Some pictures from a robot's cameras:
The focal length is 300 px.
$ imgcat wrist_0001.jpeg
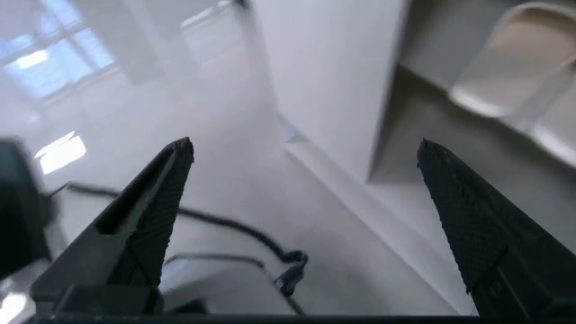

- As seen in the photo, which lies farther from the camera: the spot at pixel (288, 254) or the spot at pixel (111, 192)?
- the spot at pixel (111, 192)
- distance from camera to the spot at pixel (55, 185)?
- 76.5 centimetres
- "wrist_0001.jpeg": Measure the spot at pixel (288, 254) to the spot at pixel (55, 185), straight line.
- 64.4 centimetres
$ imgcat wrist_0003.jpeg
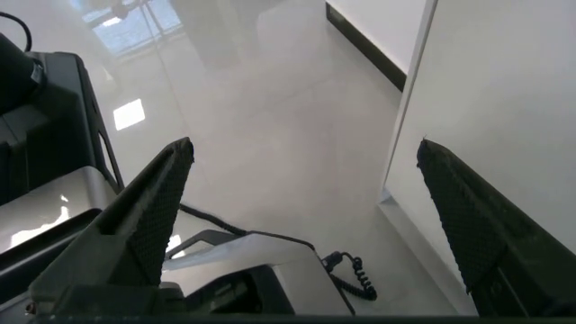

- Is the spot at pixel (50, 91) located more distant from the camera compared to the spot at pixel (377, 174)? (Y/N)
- N
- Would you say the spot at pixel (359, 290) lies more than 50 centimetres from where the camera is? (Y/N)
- Y
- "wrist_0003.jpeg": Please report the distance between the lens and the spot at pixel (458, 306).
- 53.3 centimetres
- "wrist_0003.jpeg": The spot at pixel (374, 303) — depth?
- 57.7 centimetres
